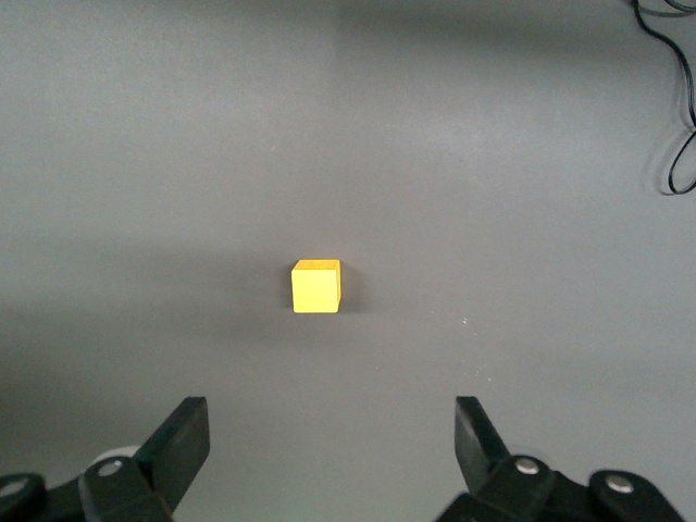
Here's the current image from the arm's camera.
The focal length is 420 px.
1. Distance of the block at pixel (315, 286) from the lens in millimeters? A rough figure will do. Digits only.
470
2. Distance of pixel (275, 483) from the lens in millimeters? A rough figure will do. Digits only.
594
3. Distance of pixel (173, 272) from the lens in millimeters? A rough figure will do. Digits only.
525
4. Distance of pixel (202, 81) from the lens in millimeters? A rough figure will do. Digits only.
469
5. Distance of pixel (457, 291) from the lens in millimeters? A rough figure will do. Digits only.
515
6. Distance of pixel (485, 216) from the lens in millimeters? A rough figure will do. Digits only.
491
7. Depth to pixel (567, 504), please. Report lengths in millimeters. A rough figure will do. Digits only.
98
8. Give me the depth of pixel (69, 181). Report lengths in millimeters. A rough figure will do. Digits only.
503
